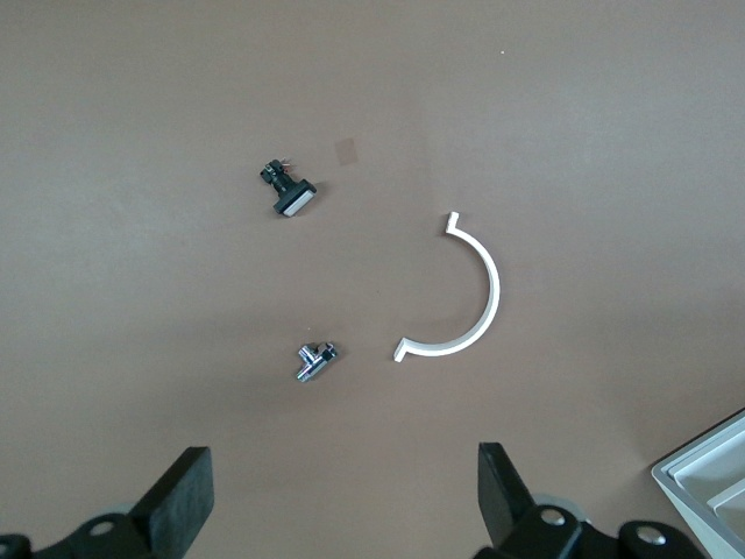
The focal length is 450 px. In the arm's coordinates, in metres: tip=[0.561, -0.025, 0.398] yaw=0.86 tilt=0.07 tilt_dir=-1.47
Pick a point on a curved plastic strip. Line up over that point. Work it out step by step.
Curved plastic strip: at (408, 346)
Spot straight below the gripper: (384, 288)
Offset right in the image ≈ 0.028 m
Offset up in the image ≈ -0.071 m
Image right, in the arm's axes = (cos(yaw), sin(yaw)) = (cos(0.86), sin(0.86)) = (0.652, 0.758)
Image up, in the arm's axes = (-sin(yaw), cos(yaw)) = (-0.758, 0.652)
Move = offset right × image right + offset up × image up = 0.028 × (0.652, 0.758) + (-0.071) × (-0.758, 0.652) = (0.072, -0.025) m
Target = tip + move = (0.561, -0.025) + (0.072, -0.025) = (0.633, -0.050) m
Length of the move = √(0.072² + (-0.025)²) = 0.076 m
Lined up to begin with (within 0.02 m)? 0.076 ≥ 0.02, so no
